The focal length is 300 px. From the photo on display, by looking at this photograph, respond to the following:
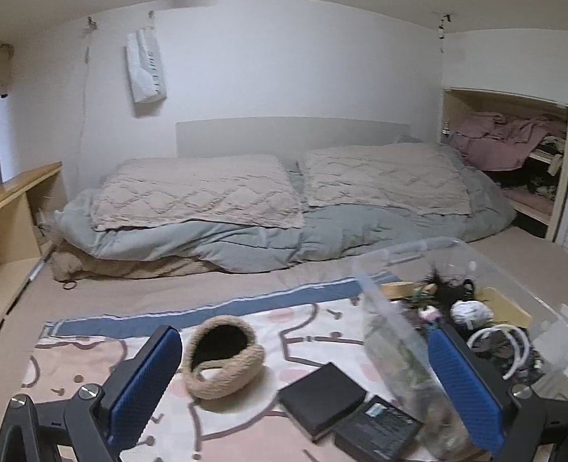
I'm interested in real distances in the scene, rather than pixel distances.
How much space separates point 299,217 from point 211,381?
60.9 centimetres

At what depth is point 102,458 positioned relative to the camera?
0.042 m

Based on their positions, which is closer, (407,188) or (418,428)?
(418,428)

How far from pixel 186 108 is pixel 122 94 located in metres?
0.294

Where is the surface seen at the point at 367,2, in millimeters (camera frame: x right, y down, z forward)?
(357, -1045, 1004)

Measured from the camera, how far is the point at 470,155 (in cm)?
127.3

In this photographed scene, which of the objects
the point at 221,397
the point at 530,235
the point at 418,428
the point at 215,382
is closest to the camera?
the point at 418,428

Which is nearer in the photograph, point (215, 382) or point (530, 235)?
point (215, 382)

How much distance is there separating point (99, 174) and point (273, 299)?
97.3 cm

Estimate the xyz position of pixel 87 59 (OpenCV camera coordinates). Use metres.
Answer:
(-0.837, -0.725, 0.883)

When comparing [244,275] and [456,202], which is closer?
[244,275]

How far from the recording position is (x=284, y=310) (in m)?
0.644

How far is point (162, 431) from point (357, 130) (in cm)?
138.5

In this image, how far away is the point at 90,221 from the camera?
0.765 metres

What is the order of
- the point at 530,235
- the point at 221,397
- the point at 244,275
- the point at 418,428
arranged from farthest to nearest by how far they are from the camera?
the point at 530,235
the point at 244,275
the point at 221,397
the point at 418,428

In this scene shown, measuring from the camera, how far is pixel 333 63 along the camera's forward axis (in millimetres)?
1199

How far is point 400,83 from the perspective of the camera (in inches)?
51.75

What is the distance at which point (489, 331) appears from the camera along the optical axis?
0.321 metres

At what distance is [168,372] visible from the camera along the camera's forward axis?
0.095 metres

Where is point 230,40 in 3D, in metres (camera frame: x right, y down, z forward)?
(-0.234, -0.802, 1.044)

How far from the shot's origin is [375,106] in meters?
1.334

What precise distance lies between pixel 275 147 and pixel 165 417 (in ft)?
3.678

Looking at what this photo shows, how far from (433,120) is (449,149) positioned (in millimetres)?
279
